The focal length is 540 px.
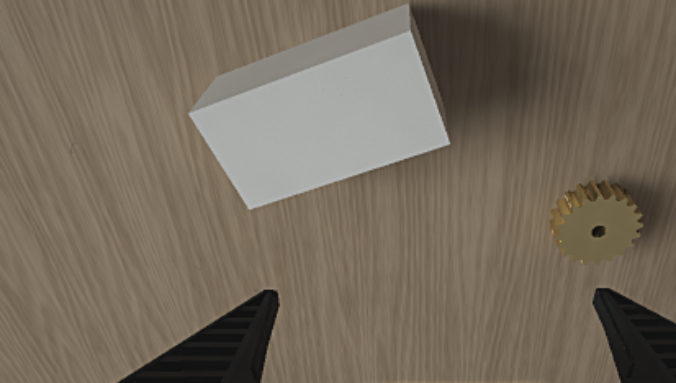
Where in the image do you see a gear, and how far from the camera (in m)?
[594,221], 0.232 m

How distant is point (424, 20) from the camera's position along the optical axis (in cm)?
20.8

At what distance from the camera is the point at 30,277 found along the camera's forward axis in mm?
298

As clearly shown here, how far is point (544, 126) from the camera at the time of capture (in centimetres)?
22.5

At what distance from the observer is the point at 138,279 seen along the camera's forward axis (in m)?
0.293

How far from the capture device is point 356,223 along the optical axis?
26.1cm

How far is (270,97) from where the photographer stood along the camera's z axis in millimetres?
192

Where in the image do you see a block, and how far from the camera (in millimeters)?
[324,110], 193 millimeters

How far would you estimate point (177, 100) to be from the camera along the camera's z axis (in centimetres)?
23.7
